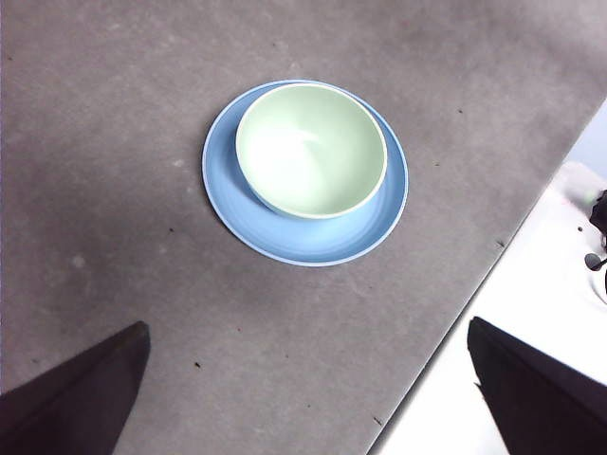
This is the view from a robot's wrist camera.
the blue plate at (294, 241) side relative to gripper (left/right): Left.
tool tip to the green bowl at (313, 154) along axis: 335 mm.
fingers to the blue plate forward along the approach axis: 273 mm.
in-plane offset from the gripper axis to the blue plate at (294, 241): 16 mm to the left / 84 mm down.
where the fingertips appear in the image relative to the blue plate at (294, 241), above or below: Below.
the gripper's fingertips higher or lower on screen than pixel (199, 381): Higher.
